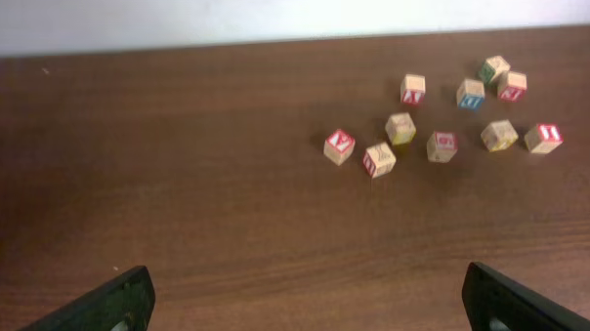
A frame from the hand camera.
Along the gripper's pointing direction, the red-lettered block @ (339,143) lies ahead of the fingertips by 33 centimetres.
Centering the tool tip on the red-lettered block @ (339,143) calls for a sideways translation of 4 centimetres to the right.
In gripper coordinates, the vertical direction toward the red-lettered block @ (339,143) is down.
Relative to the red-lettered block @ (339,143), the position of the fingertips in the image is lower.
